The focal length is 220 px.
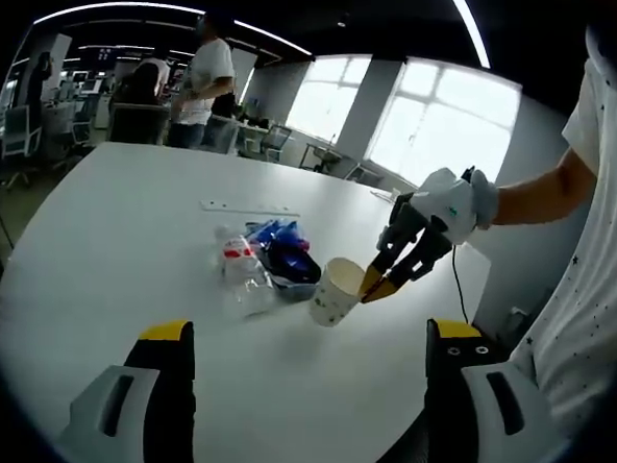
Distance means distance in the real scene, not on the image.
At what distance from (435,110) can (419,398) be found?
293.4 centimetres

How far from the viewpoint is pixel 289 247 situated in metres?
0.429

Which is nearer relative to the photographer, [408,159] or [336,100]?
[408,159]

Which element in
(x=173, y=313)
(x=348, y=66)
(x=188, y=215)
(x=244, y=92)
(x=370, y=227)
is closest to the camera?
(x=173, y=313)

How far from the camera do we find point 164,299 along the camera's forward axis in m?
0.240

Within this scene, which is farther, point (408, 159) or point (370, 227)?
point (408, 159)

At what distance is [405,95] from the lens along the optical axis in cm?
238.5

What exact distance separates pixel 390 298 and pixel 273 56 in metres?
6.464

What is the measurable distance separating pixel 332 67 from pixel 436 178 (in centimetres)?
447.3

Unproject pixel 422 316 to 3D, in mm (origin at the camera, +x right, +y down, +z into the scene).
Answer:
(255, 192, 420)

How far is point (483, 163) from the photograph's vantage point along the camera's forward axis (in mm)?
1731

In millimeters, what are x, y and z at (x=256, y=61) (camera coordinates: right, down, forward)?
(-1530, -4980, 4899)

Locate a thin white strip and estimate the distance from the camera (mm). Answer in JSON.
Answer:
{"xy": [250, 210], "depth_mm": 572}

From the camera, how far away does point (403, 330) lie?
365 mm

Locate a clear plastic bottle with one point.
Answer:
(239, 271)

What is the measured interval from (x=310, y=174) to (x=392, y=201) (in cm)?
69.1

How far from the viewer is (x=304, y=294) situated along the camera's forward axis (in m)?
0.365

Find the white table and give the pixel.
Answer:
(106, 228)

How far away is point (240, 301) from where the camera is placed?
0.283m

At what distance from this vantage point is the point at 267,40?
3.650 m

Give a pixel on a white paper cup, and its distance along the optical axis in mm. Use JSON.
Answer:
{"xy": [335, 290], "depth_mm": 255}
